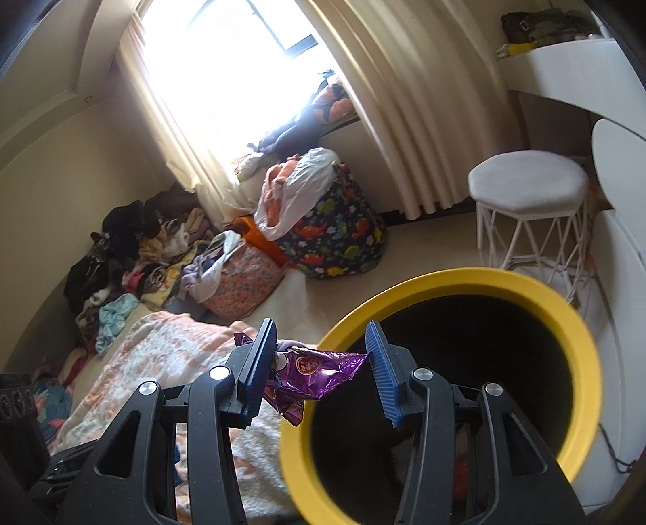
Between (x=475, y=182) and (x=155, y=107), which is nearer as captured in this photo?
(x=475, y=182)

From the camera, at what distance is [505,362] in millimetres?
200

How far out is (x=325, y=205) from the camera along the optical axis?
1.026m

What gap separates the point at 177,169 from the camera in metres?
1.687

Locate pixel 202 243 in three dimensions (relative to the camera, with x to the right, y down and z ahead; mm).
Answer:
(-903, -162, 1724)

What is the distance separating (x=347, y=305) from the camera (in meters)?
1.099

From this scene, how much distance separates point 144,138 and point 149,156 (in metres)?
0.222

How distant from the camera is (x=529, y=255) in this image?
686 millimetres

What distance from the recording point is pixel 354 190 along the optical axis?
1.139m

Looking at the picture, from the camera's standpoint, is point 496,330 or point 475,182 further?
point 475,182

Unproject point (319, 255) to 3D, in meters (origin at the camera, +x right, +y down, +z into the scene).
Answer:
(-0.008, -0.046, 1.171)

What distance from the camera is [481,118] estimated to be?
0.699m

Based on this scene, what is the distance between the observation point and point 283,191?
103.2 cm

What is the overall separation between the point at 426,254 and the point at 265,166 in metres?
1.146

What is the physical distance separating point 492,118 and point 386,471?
44.80 inches

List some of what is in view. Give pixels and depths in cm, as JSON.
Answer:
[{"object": "purple foil wrapper", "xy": [319, 369], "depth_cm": 10.7}]

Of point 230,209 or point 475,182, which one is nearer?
point 475,182

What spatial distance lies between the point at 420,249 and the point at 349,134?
26.60 inches
